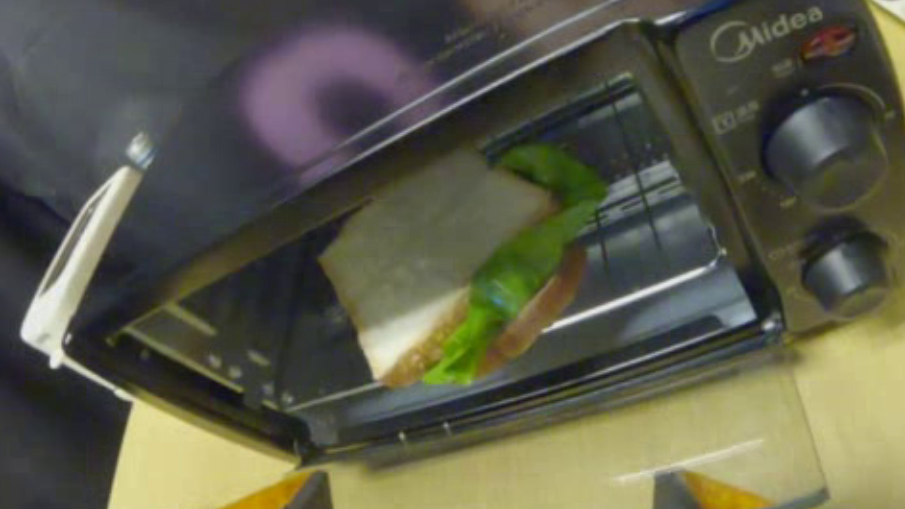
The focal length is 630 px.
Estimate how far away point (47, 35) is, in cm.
59.5
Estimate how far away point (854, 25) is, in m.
0.127
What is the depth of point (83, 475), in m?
0.678
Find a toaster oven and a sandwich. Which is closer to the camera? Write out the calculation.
Toaster oven: pixel (617, 22), depth: about 13.6 cm
Sandwich: pixel (456, 266), depth: about 24.1 cm
Comparison: 13.6 < 24.1
Closer to the camera: toaster oven
